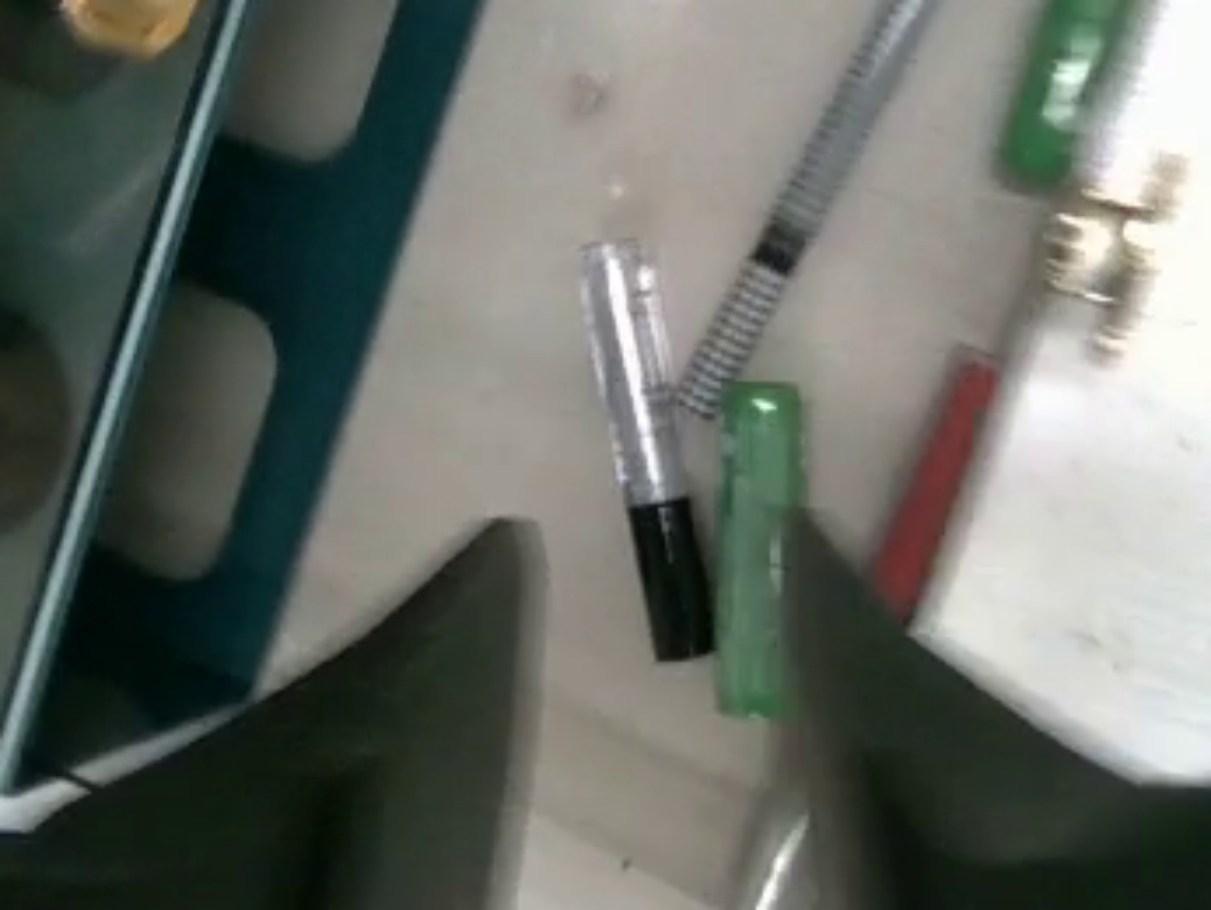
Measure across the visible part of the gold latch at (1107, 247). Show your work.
Real size: about 2.3 cm
Edge pixels: (1046, 229), (1157, 263)
Size in pixels = sqrt((1157 - 1046)^2 + (263 - 229)^2) = 116 px
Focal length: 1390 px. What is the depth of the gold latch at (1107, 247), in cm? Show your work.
Depth = focal length * real size / size in pixels = 1390 * 2.3 / 116 = 27.6 cm
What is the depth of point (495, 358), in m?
0.324
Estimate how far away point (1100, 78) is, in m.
0.281
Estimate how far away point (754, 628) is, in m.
0.295
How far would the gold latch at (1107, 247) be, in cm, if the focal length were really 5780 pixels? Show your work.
Depth = focal length * real size / size in pixels = 5780 * 2.3 / 116 = 114.6 cm
